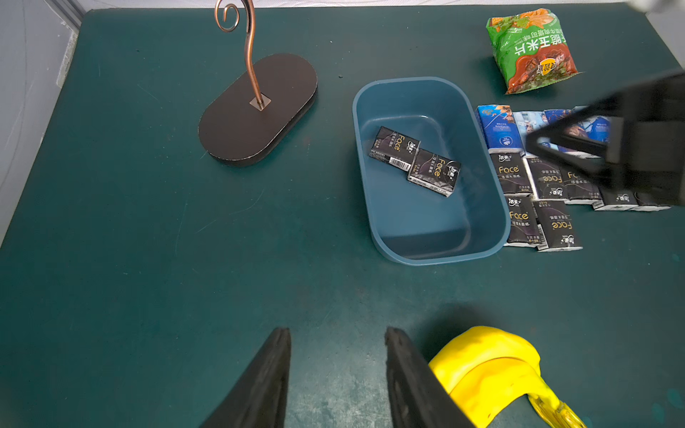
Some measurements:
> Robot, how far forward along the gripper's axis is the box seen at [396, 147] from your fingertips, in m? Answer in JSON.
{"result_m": 0.285}
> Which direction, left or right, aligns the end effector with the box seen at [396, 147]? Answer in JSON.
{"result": "right"}
